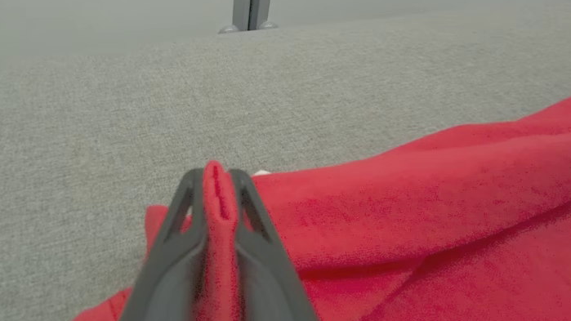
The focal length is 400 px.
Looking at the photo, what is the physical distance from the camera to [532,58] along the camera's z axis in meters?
0.351

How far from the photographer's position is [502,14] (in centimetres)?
44.9

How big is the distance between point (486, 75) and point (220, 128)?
20.7cm

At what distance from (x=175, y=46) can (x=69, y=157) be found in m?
0.156

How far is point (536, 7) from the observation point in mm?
487

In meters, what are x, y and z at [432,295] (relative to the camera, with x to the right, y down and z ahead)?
(0.054, 0.050, 0.156)

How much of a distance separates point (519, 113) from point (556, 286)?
136 millimetres

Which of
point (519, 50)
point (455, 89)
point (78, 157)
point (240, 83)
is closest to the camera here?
point (78, 157)

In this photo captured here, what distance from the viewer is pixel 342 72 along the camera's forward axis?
0.293 metres

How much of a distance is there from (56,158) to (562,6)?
1.885 ft

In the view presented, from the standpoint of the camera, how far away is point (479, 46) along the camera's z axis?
36.1 centimetres

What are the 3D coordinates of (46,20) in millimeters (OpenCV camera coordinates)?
(-333, -197, 511)

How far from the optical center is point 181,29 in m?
0.604

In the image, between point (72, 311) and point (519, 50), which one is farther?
point (519, 50)

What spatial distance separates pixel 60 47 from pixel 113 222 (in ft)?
1.606

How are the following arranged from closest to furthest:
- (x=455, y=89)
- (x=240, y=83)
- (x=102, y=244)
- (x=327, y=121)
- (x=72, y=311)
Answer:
(x=72, y=311)
(x=102, y=244)
(x=327, y=121)
(x=240, y=83)
(x=455, y=89)

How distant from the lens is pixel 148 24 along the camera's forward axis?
0.577m

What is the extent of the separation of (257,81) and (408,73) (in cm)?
11.1

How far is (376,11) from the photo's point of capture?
0.742 meters

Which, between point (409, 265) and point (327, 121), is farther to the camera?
point (327, 121)

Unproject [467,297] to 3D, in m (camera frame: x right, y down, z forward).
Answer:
(0.066, 0.051, 0.157)

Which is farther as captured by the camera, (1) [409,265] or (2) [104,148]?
(2) [104,148]

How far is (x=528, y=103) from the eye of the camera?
28.5 centimetres
